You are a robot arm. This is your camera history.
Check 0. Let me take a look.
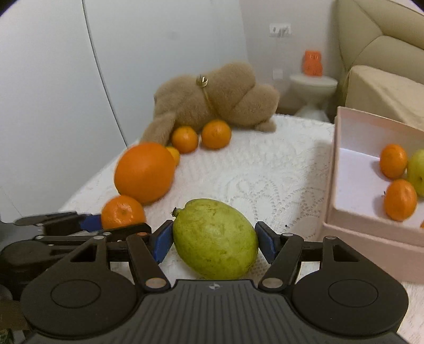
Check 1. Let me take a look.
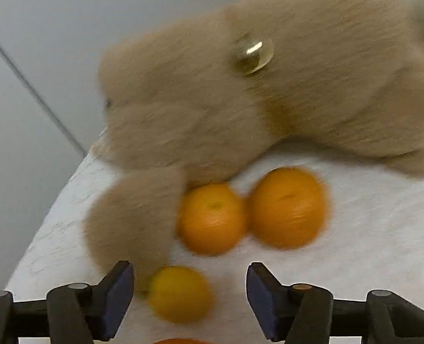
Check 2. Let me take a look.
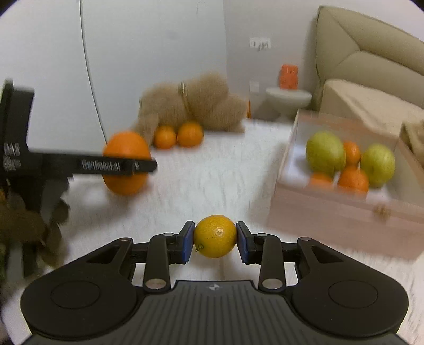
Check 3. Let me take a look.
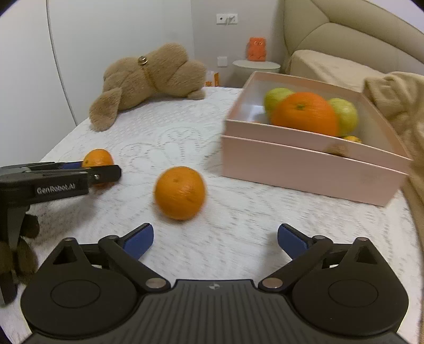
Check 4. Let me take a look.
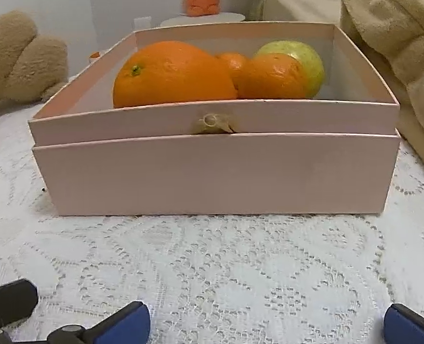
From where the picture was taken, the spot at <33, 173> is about 26.7 centimetres away.
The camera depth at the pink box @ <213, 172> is 18.5 centimetres.
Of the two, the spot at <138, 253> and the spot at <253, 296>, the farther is the spot at <138, 253>.
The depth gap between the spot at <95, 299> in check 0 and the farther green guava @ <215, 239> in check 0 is 6.3 centimetres.
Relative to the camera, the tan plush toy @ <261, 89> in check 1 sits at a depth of 17.9 centimetres.
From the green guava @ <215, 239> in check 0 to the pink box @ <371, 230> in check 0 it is 10.3 centimetres.
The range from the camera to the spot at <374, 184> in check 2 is 21.6 centimetres.
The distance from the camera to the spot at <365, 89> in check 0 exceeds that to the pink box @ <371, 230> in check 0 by 52.2 centimetres.
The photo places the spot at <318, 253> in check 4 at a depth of 17.0 centimetres.
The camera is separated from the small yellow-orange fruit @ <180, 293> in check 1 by 18.8 centimetres.
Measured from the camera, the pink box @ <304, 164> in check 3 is 16.7 centimetres away.
